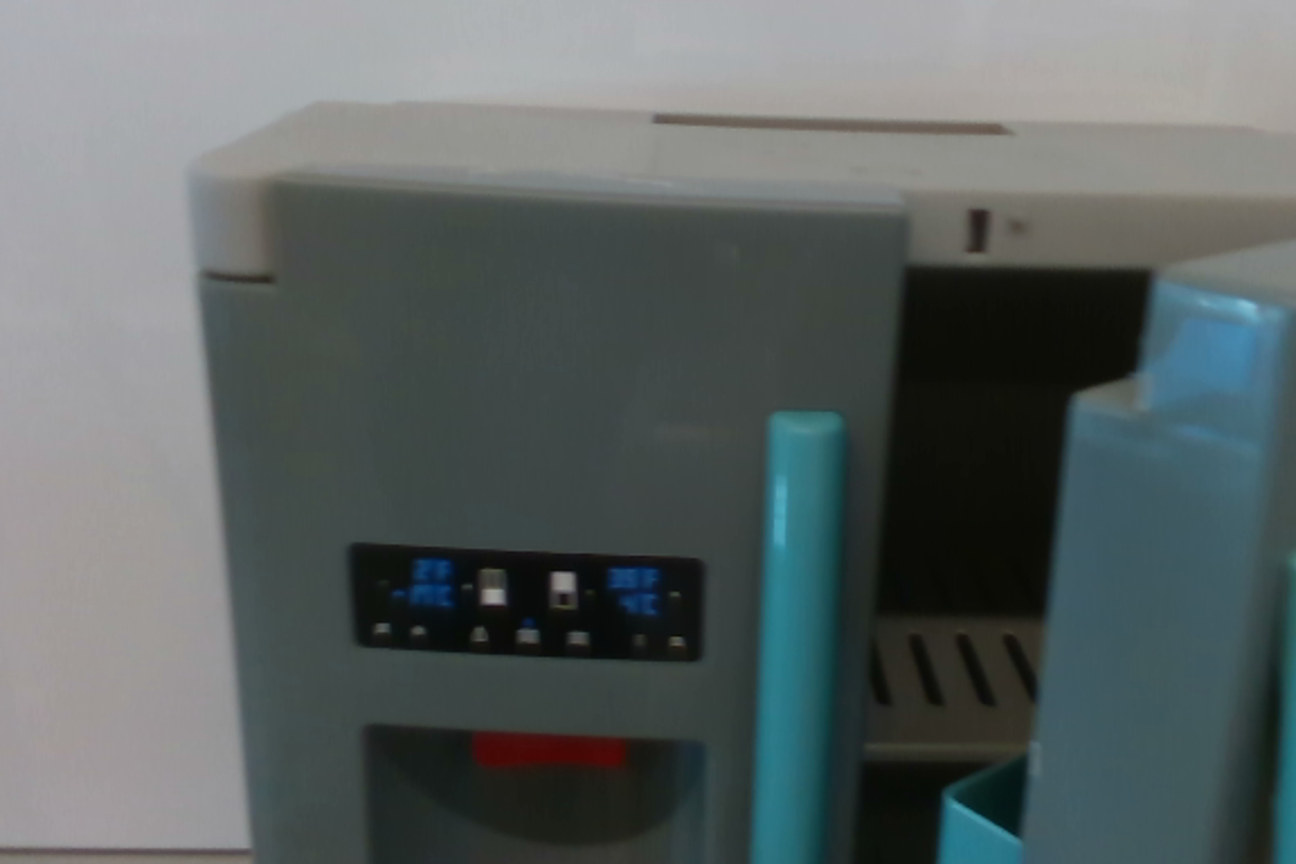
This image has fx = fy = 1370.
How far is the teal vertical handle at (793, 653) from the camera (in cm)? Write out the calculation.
Physical size ≈ 2.0 cm
Opposite edges: (759, 652), (837, 655)
Size in the image = sqrt((837 - 759)^2 + (655 - 652)^2) = 78 px
Depth = focal length * physical size / size in the image = 1370 * 2.0 / 78 = 35.1 cm
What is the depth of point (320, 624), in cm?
33.3
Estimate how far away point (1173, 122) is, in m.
0.53
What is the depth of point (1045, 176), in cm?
36.1
